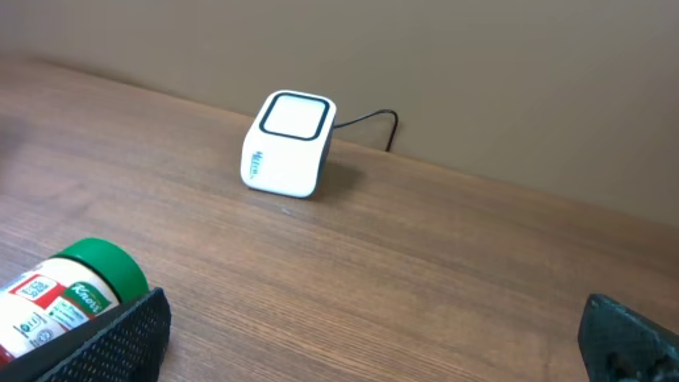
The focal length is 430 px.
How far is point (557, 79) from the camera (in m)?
0.556
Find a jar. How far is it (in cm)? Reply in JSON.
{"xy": [91, 278], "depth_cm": 25.8}
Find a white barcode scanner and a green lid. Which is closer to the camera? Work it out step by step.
White barcode scanner: pixel (290, 133), depth ~ 49.6 cm
Green lid: pixel (94, 252), depth ~ 27.4 cm
Comparison: 27.4 < 49.6
Closer to the camera: green lid
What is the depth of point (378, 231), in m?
0.463
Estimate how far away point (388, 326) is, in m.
0.345
